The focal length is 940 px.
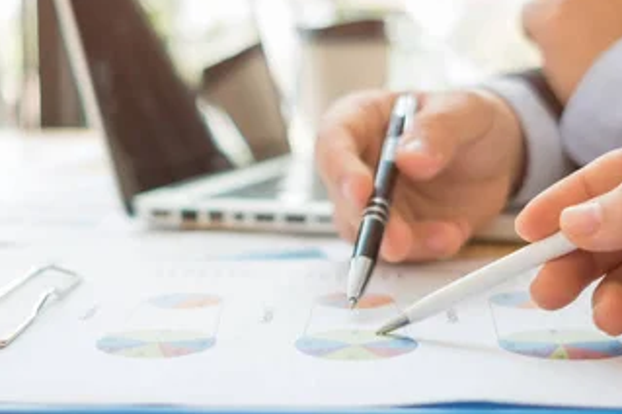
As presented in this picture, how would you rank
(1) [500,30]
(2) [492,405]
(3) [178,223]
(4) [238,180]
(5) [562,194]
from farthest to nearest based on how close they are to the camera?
(1) [500,30]
(4) [238,180]
(3) [178,223]
(5) [562,194]
(2) [492,405]

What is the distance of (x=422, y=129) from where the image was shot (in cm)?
57

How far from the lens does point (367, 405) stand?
0.33 m

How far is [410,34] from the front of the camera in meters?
1.40

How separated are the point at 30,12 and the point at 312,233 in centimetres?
95

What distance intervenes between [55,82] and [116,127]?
2.67 ft

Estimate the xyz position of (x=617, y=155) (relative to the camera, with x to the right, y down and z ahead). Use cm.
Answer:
(14, -2, 44)

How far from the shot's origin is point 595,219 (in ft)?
1.26

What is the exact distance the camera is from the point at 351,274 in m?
0.47

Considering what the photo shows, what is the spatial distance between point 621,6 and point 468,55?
2.56 feet

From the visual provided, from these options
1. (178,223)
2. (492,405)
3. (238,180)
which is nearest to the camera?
(492,405)

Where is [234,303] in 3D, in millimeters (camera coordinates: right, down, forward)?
(-37, 46, 457)

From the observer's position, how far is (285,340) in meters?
0.40

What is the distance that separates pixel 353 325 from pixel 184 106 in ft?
1.39

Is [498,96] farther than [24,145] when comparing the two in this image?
No

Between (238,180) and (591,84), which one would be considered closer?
(591,84)

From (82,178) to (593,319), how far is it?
59 cm

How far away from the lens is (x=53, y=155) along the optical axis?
3.51 feet

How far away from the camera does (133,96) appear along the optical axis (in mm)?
722

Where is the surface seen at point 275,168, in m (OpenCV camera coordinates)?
(-0.03, -0.04, 0.93)

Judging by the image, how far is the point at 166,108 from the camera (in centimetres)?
77

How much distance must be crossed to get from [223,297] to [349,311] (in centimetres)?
7

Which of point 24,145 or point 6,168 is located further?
point 24,145
